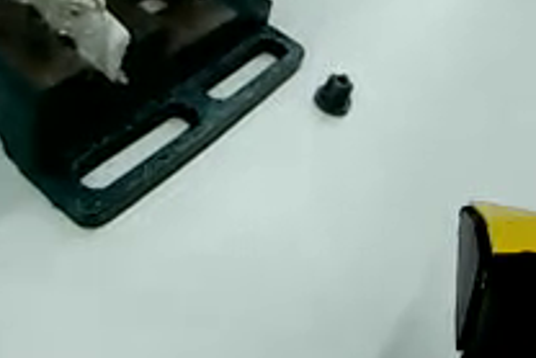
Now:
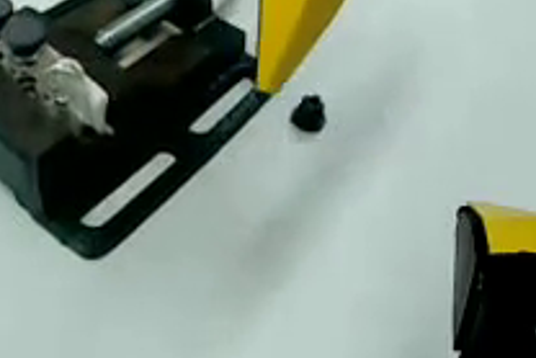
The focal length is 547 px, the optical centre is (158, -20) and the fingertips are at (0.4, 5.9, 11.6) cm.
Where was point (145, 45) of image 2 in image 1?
[162, 0]
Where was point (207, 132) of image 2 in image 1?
[226, 100]
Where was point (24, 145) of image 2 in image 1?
[24, 81]
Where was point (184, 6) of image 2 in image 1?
out of view
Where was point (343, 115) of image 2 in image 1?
[367, 104]
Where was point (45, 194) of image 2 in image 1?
[40, 144]
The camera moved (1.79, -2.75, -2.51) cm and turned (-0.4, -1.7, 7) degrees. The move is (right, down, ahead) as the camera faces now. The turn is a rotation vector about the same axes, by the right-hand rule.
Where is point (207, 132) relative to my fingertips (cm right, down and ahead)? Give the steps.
In image 1: (226, 100)
Lens distortion: small
Corrected for the turn = (226, 100) rotated by (0.4, 1.7, -7) degrees = (256, 86)
Disparity in x = 256 − 207 = 49 px
Pixels from centre = 256 − 158 = 98 px
Depth = (focal length × move right − pixels from centre × move ahead) ÷ disparity = (547 × 1.79 − 98 × (-2.51)) ÷ 49 = (979.13 − (-245.98)) ÷ 49 = 1225.11 ÷ 49 = 25.0 cm
Right of the camera ≈ 2.3 cm
Down from the camera ≈ 7.1 cm
From the fingertips = (right, down, depth) − fingertips = (2.3, 7.1, 25.0) − (0.4, 5.9, 11.6) = (1.9, 1.2, 13.4) cm
Is that point where the fingertips would close? no
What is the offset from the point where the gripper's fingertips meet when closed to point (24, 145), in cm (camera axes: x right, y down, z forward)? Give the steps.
In image 1: (24, 81)
Lens distortion: too large to triangulate
Depth by eye ≈ 19.2 cm
Right of the camera ≈ -5.0 cm
Down from the camera ≈ 6.1 cm
From the fingertips = (right, down, depth) − fingertips = (-5.0, 6.1, 19.2) − (0.4, 5.9, 11.6) = (-5.4, 0.2, 7.6) cm
Is that point where the fingertips would close? no
